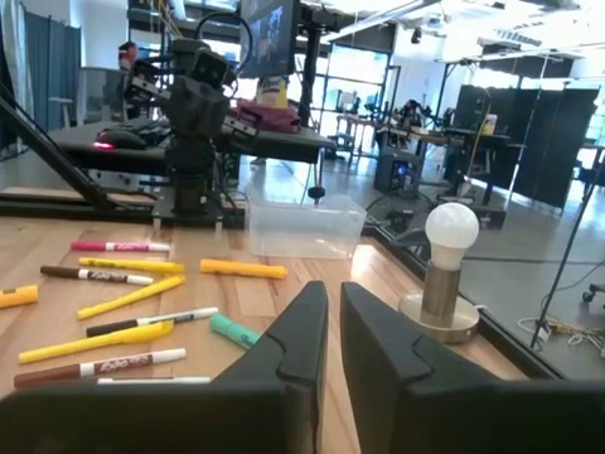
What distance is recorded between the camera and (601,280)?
3042mm

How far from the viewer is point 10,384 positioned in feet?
1.054

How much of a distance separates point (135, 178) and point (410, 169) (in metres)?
3.846

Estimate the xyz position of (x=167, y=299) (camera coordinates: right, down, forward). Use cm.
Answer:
(-16.2, 8.6, 48.3)

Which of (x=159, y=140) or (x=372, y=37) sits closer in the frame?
(x=159, y=140)

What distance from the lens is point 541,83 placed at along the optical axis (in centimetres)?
478.4

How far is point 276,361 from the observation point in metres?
0.063

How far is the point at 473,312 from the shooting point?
50.1cm

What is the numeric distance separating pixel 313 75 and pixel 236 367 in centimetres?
140.2

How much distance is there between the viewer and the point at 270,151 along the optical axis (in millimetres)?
1047

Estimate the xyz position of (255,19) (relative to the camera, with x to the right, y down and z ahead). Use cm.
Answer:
(-13.1, -57.6, 112.7)

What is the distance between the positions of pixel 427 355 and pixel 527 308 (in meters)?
2.839

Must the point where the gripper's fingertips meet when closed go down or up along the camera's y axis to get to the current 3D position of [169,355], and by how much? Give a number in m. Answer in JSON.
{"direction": "down", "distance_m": 0.100}

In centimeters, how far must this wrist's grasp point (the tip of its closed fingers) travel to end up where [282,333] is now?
3.8

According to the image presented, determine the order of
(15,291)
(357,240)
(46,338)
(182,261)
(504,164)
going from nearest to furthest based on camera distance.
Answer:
(46,338), (15,291), (182,261), (357,240), (504,164)

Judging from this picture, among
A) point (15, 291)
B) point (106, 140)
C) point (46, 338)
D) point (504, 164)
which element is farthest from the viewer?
point (504, 164)

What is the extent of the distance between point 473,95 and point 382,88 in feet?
3.347

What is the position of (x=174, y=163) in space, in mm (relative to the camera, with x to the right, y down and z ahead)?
(-220, -109, 698)

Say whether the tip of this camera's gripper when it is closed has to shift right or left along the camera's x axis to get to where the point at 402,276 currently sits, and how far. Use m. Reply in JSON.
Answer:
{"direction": "right", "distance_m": 0.149}

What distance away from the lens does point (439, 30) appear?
483.6cm

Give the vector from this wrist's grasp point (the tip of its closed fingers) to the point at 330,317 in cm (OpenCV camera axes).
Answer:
(2.6, 9.1, 39.0)

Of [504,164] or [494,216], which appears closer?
[494,216]

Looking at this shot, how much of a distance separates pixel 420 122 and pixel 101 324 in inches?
190.84

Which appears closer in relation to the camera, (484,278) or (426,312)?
(426,312)

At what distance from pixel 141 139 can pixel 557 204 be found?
15.906 feet

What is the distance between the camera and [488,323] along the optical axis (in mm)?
493

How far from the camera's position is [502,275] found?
298.8cm
